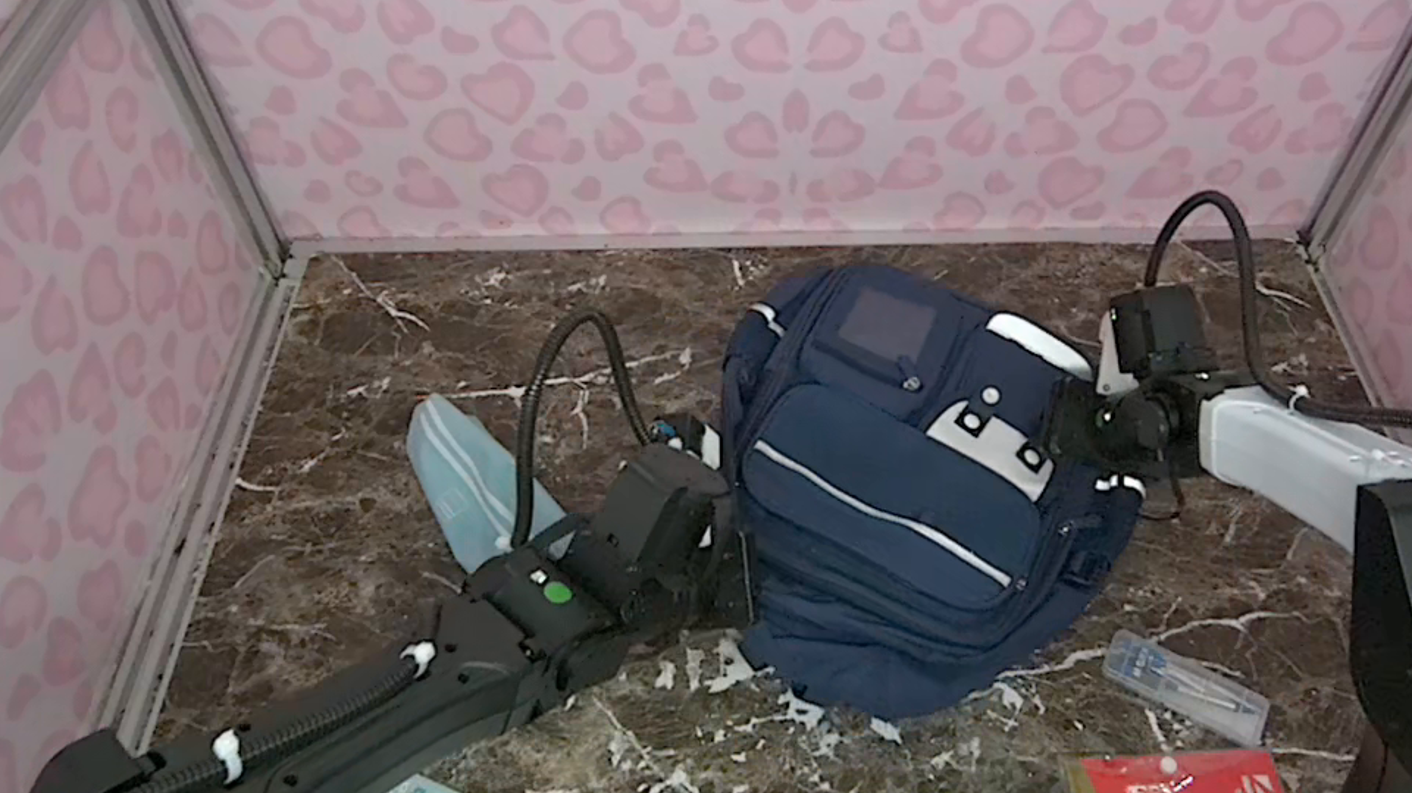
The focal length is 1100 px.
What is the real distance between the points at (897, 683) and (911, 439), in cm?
21.7
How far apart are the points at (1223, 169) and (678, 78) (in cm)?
59.9
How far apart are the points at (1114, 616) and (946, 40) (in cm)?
55.8
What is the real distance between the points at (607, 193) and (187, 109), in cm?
42.5
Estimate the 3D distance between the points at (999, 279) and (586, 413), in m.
0.47
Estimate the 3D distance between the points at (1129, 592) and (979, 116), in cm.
49.7
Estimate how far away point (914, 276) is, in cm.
119.6
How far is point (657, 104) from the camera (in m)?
1.14
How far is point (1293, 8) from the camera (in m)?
1.05
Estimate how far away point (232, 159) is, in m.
1.15
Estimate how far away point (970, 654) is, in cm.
85.3
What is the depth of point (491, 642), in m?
0.56
